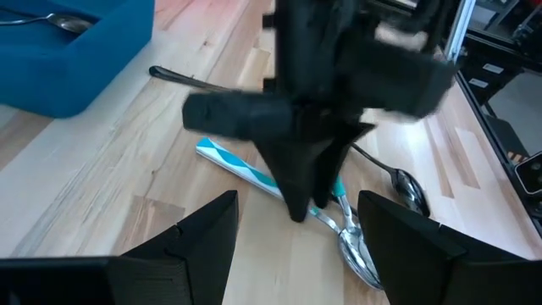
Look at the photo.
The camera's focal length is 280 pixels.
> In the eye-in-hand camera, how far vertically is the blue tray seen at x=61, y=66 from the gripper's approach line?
You need 49 millimetres up.
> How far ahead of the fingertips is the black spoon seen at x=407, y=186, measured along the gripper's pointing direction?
Estimated 144 millimetres.
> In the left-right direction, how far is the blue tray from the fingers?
Approximately 163 millimetres to the left.
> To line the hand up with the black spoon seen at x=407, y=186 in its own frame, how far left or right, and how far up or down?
Shift 120 millimetres to the right and 65 millimetres down.
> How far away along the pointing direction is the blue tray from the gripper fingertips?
108 millimetres from the fingertips.
